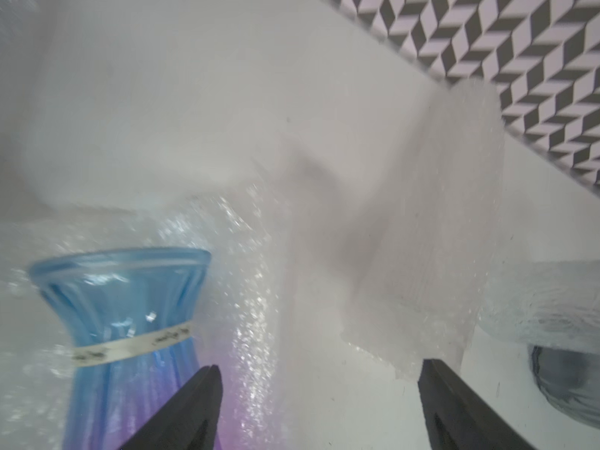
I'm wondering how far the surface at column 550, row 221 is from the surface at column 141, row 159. Going straight from the surface at column 141, row 159 to the surface at column 550, row 221 covers 524 mm.
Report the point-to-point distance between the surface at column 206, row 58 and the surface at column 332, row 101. The surface at column 206, row 58 and the surface at column 332, row 101 are 148 mm apart.
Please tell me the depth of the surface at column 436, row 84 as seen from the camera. The photo places the surface at column 436, row 84 at a depth of 371 mm.
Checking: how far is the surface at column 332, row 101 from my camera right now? The z-distance from the camera to the surface at column 332, row 101 is 311 mm.
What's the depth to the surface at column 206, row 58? Measured from the camera, the surface at column 206, row 58 is 275 mm away.
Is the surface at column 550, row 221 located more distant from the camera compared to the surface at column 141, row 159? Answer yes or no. Yes.
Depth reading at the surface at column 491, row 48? Measured from the camera, the surface at column 491, row 48 is 321 mm away.
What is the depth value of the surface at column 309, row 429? The surface at column 309, row 429 is at a depth of 226 mm.
